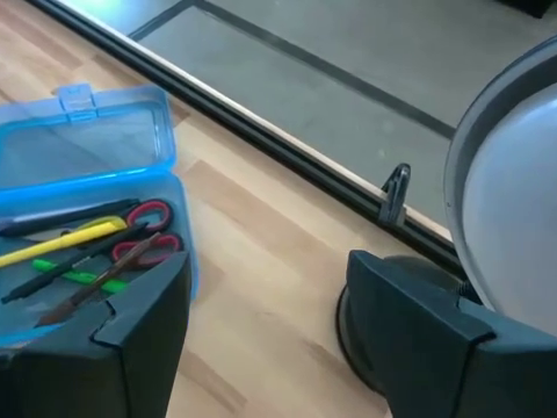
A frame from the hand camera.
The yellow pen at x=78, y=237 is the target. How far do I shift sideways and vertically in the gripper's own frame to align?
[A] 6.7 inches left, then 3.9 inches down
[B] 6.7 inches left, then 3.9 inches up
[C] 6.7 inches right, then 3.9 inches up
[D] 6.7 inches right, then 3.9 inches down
A
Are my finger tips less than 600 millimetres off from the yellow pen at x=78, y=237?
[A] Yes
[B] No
A
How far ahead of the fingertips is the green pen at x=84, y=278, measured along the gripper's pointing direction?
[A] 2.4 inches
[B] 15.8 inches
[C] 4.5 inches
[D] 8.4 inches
D
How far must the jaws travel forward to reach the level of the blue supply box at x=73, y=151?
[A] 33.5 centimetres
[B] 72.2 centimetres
A
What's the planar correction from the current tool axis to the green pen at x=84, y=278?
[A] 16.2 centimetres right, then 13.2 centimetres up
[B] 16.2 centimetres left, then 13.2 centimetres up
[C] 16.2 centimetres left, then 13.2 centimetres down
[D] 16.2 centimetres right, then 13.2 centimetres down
C
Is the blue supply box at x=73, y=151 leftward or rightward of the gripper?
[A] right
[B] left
B
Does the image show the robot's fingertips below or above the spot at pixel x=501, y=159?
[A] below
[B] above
A
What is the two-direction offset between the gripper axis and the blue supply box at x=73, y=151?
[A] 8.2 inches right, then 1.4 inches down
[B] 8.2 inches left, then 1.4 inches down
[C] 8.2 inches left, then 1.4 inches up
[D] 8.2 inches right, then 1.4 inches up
B
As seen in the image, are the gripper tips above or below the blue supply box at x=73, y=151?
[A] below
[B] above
A
